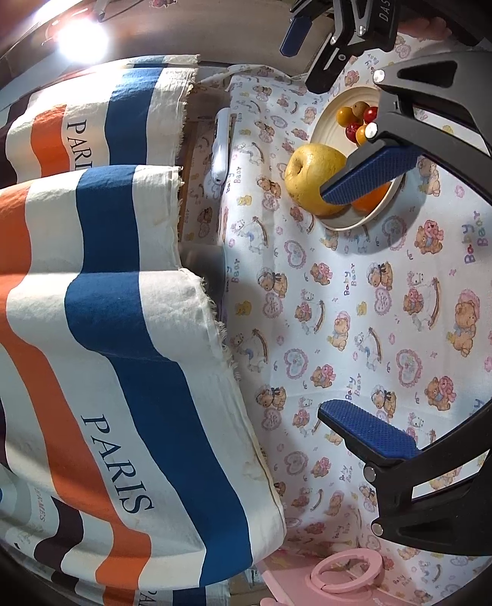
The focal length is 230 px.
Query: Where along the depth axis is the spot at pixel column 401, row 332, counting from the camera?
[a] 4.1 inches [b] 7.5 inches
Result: [b]
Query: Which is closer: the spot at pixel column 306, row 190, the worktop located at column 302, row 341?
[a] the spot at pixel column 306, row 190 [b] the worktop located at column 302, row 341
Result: [a]
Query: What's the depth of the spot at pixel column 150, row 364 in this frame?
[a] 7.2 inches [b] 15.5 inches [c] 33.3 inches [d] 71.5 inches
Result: [a]
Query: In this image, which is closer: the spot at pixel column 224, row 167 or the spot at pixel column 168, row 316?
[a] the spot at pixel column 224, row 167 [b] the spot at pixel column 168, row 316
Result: [b]
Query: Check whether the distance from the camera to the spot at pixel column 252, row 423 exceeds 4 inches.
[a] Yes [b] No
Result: [a]
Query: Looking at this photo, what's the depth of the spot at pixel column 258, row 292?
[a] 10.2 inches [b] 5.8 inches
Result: [a]
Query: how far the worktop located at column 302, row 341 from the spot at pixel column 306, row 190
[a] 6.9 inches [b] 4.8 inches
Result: [a]
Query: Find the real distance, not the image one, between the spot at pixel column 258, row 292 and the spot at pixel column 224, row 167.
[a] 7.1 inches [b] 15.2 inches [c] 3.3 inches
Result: [a]
